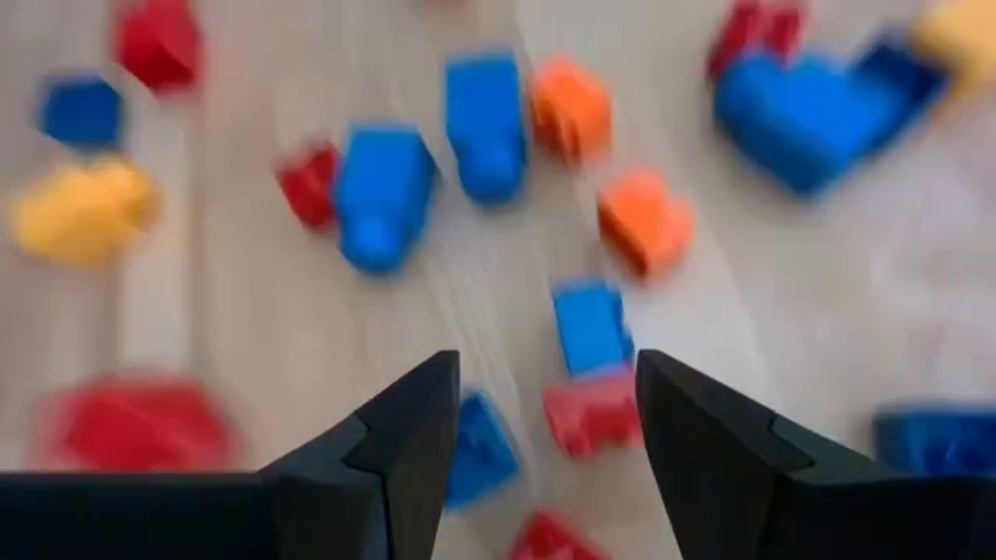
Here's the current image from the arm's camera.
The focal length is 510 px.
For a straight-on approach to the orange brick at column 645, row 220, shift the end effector 0.042 meters right and 0.013 meters up.
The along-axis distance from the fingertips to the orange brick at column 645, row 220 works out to 0.083 meters.
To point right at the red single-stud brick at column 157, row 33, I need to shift 0.198 meters left and 0.087 meters up.
